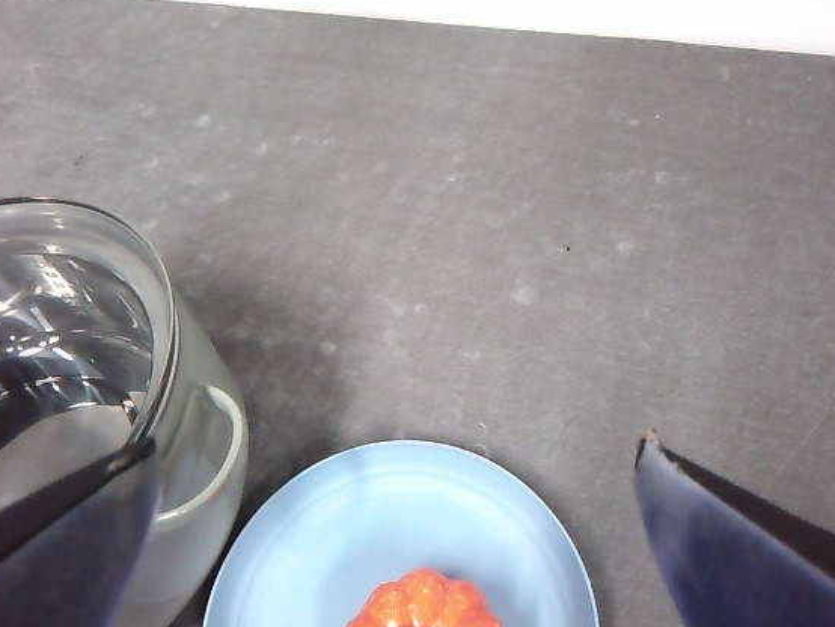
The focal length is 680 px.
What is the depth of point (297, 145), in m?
0.61
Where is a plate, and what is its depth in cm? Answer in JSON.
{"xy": [377, 511], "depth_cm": 39.9}
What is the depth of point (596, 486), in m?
0.40
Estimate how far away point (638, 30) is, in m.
0.66
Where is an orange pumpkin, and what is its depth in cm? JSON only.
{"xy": [424, 602], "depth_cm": 31.4}
